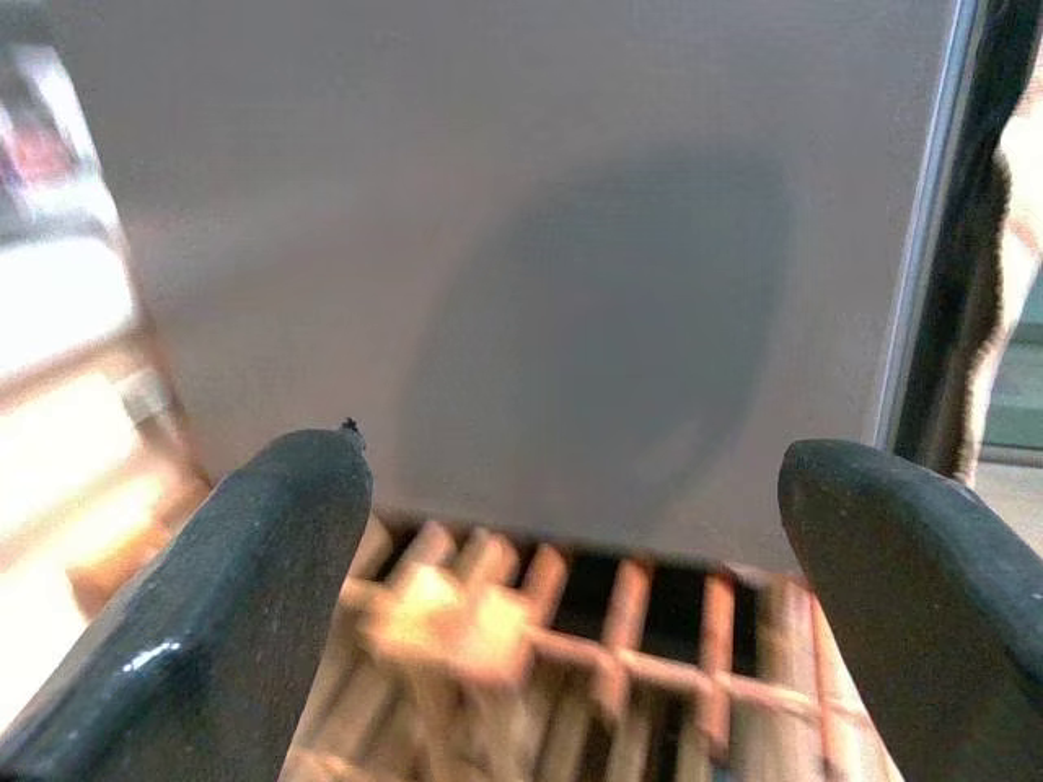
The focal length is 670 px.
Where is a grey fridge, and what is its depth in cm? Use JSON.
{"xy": [540, 259], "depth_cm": 29.0}
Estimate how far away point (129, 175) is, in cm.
33.5
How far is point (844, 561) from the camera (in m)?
0.09
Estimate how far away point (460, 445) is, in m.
0.35
